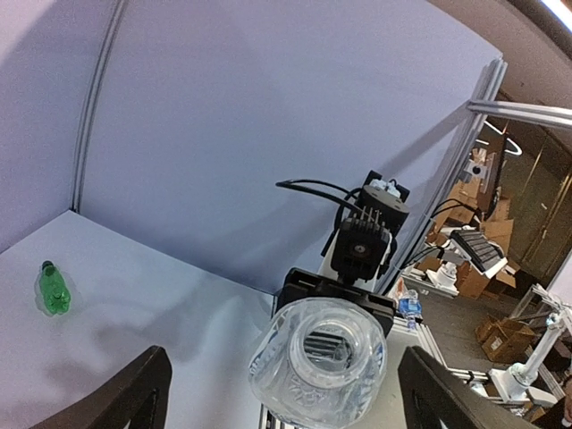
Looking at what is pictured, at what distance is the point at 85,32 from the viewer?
566 millimetres

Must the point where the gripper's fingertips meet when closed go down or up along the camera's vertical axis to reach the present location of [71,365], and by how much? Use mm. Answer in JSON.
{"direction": "down", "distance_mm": 227}

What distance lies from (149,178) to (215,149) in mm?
218

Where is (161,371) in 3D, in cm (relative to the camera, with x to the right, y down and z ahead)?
(-4.1, 5.4, 8.7)

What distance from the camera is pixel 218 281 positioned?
82.8 cm

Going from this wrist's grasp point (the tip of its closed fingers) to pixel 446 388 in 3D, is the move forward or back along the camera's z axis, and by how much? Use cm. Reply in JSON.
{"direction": "back", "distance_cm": 2.9}

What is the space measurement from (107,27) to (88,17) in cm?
9.8

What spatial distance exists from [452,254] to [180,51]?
0.994 metres

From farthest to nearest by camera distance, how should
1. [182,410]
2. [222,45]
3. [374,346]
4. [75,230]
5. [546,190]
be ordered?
[546,190] → [75,230] → [222,45] → [182,410] → [374,346]

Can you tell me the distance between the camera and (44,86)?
515 mm

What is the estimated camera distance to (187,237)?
34.28 inches

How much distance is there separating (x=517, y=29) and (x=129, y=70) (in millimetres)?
2829

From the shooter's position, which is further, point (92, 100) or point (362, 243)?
point (92, 100)

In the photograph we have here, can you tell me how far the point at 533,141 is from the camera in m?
3.234

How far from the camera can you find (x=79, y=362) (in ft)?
1.383

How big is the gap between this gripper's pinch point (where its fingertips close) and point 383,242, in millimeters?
132

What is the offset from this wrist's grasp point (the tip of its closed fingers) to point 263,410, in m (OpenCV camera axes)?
(-0.040, 0.336, 0.411)

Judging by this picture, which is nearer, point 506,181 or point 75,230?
point 75,230

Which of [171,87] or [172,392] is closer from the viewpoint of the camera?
[172,392]

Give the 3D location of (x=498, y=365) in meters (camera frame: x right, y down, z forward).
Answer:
(2.144, 1.553, 2.244)

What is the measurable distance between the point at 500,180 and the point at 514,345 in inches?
110.44

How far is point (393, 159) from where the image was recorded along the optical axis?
0.773 meters

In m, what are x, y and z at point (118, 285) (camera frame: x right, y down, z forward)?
(-0.397, 0.180, 0.644)

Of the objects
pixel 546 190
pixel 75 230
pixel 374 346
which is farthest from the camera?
pixel 546 190

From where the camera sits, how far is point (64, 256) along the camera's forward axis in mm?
628

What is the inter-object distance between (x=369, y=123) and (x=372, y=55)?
0.587ft

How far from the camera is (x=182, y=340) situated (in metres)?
0.591
